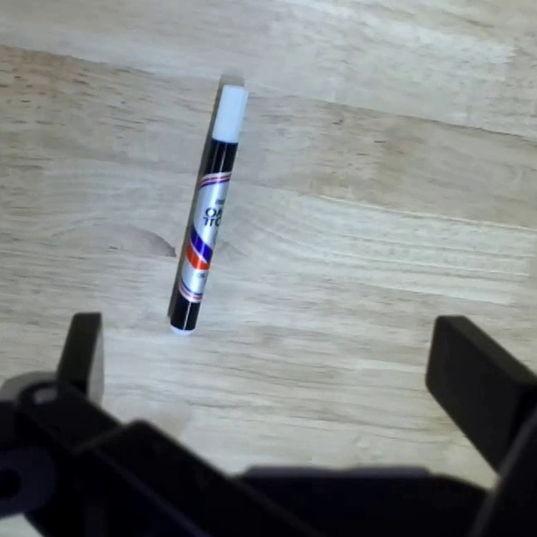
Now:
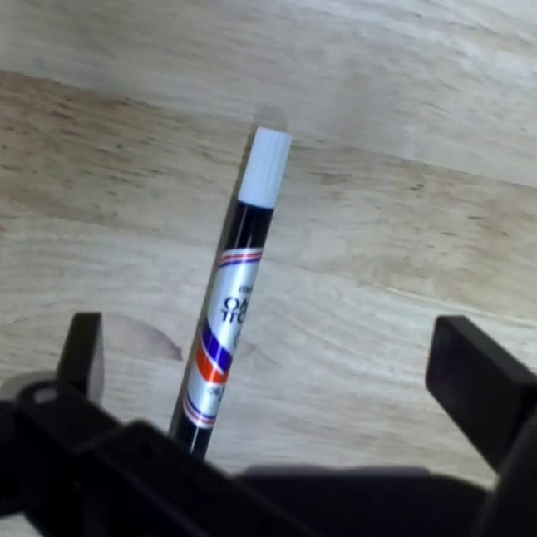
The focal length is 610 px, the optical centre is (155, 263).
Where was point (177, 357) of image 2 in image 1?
[172, 254]
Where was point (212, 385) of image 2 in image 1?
[199, 271]
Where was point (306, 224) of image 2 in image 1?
[261, 153]
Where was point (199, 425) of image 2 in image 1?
[190, 300]
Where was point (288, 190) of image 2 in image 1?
[247, 129]
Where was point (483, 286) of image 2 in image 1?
[387, 190]
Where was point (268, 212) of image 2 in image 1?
[234, 145]
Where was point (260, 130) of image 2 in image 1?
[226, 87]
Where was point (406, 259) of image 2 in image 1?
[333, 174]
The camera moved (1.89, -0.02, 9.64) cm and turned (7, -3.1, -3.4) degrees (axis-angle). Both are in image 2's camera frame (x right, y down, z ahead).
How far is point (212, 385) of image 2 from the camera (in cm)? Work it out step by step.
Match in image 1: (199, 271)
Lens distortion: small
With the camera's turn undone = (199, 271) rotated by (-7, 3.1, 3.4) degrees = (230, 350)
Disparity in y = 350 - 385 = -35 px
Pixels from centre = 350 - 263 = 87 px
Depth = (focal length * move down - pixels from centre * move ahead) / disparity = (610 * (-0.02) - 87 * 9.64) / (-35) = (-12.2 - 838.68) / (-35) = -850.88 / (-35) = 24.3 cm
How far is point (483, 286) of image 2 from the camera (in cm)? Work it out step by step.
Match in image 1: (387, 190)
Lens distortion: small
With the camera's turn undone = (387, 190) rotated by (-7, 3.1, 3.4) degrees = (426, 279)
Disparity in x = 426 - 483 = -57 px
Pixels from centre = 426 - 155 = 271 px
Depth = (focal length * move right - pixels from centre * move ahead) / disparity = (610 * 1.89 - 271 * 9.64) / (-57) = (1152.9 - 2612.44) / (-57) = -1459.54 / (-57) = 25.6 cm
